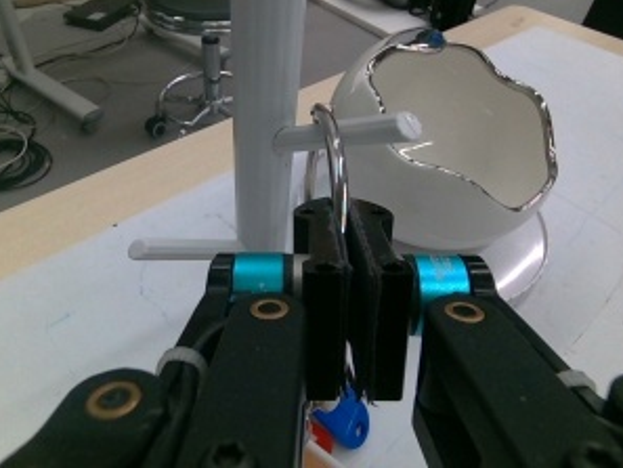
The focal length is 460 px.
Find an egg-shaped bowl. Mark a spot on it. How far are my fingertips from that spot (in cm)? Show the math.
Where the fingertips would meet: pixel (332, 246), depth ≈ 11.4 cm
Egg-shaped bowl: pixel (468, 143), depth ≈ 30.6 cm
Forward = object depth − fingertip depth = 30.6 − 11.4 = 19.2 cm
Right of the fingertips ≈ 10.8 cm
Down from the fingertips ≈ -5.6 cm
Distance = √(forward² + right² + down²) = √(19.2² + 10.8² + (-5.6)²) = 22.7 cm
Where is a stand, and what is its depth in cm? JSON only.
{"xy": [267, 99], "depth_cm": 13.1}
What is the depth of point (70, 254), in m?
0.277
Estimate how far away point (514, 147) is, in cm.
28.8
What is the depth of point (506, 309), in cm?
7.7
